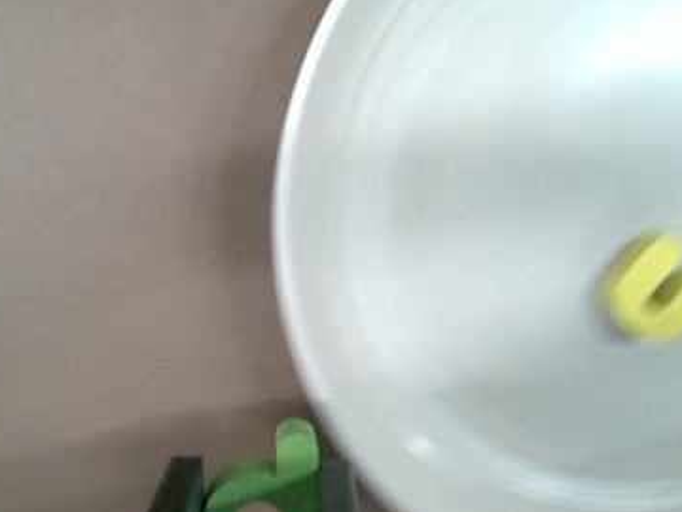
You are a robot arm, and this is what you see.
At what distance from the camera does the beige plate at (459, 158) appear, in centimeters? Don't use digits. Nineteen centimetres
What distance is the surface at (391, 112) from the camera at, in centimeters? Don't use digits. Eighteen centimetres
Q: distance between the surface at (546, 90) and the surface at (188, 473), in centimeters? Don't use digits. Twelve centimetres
